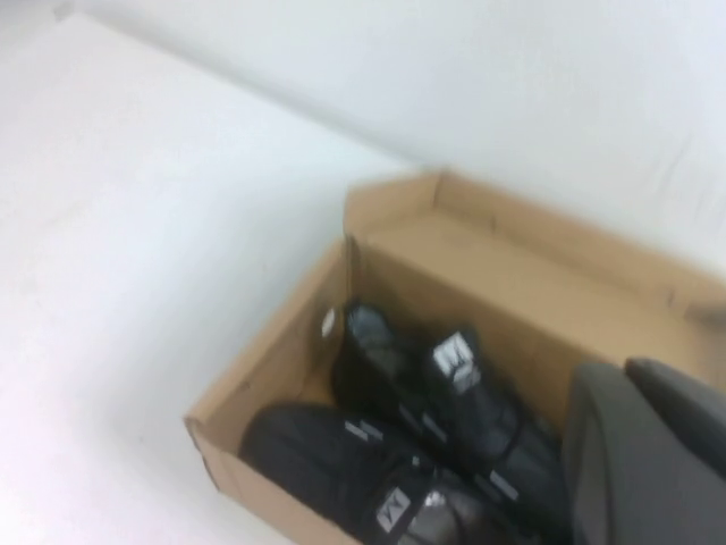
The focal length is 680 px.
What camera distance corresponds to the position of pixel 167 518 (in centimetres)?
57.5

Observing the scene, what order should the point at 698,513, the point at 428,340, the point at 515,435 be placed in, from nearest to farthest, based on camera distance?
the point at 698,513 → the point at 515,435 → the point at 428,340

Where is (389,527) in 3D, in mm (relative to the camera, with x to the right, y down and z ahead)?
(24, 163, 453)

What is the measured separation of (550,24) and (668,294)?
284 millimetres

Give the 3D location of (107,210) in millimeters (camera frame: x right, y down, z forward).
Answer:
(-283, -80, 790)

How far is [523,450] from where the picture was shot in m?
0.531

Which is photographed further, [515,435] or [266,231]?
[266,231]

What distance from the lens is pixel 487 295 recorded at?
56.1 cm

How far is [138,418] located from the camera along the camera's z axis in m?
0.631

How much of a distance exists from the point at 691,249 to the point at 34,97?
82.8cm

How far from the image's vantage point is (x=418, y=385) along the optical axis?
0.550m

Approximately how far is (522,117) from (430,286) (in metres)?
0.235

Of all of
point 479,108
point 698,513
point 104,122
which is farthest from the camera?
point 104,122

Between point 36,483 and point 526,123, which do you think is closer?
point 36,483

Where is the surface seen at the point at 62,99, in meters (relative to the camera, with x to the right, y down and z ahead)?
(-0.387, -0.241, 0.918)

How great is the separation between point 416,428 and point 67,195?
51.1 cm

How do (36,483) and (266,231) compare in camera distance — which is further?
(266,231)

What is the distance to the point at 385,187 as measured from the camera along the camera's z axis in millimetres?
657

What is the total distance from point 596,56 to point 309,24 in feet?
1.096

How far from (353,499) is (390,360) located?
12.1cm

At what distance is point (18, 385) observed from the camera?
65.5cm

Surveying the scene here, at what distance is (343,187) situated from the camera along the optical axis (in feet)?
2.636

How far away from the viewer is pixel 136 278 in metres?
0.730
